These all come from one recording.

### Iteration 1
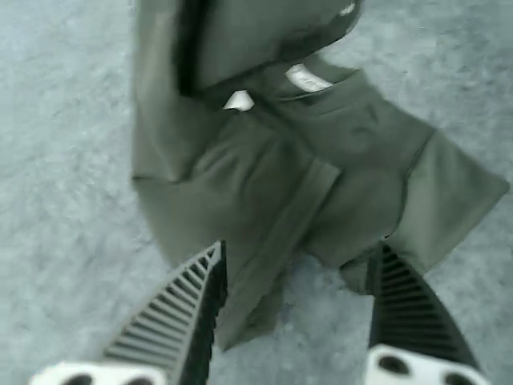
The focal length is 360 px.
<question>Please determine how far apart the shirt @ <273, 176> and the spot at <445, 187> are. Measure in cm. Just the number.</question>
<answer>11.6</answer>
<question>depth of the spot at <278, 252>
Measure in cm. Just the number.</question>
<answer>23.5</answer>
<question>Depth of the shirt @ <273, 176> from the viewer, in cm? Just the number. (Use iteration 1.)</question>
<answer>23.9</answer>

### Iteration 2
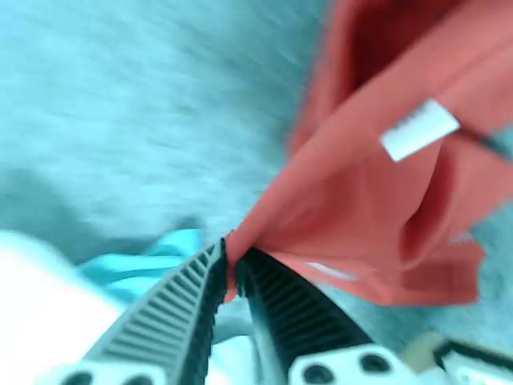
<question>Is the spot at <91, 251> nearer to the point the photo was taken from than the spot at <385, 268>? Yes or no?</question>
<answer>No</answer>
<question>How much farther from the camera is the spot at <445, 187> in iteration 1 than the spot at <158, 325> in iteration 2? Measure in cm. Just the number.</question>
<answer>15.6</answer>
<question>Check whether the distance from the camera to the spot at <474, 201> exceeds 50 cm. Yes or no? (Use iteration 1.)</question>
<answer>No</answer>
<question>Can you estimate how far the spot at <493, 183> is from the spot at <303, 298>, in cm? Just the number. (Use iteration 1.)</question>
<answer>14.9</answer>
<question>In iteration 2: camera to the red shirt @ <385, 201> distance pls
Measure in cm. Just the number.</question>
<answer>21.5</answer>
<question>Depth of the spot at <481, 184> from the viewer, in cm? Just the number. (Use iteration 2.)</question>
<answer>20.4</answer>
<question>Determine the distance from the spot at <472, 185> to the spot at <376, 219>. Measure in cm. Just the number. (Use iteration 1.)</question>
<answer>7.0</answer>
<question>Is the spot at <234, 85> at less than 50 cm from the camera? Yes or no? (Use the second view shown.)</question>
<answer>Yes</answer>
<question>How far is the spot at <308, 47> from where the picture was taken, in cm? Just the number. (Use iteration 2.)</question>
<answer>21.8</answer>
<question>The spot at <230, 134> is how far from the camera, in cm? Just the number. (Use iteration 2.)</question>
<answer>23.9</answer>
